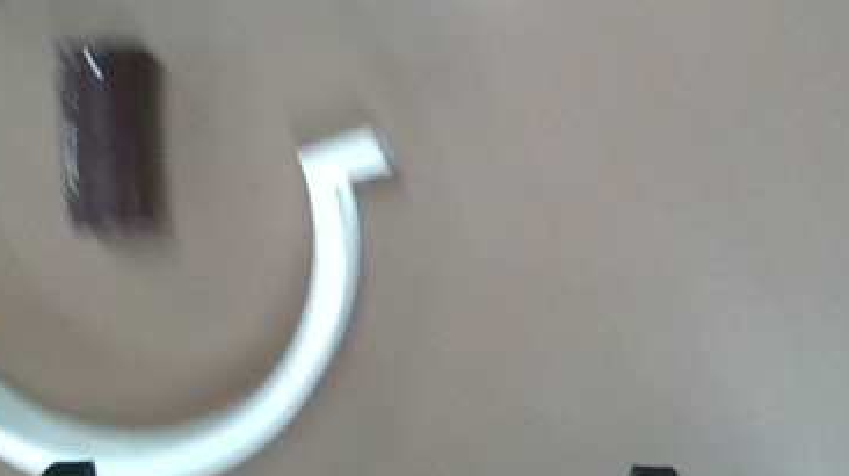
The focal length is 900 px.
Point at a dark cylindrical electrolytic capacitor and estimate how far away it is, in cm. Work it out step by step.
Pixel: (107, 138)
Opposite edges: (108, 41), (114, 234)
Size in the image = √((114 − 108)² + (234 − 41)²) = 193 px
Physical size ≈ 6.4 cm
Depth = focal length × physical size / size in the image = 900 × 6.4 / 193 = 29.8 cm
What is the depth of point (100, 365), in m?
0.324
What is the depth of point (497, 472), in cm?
31.3
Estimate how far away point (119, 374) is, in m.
0.324
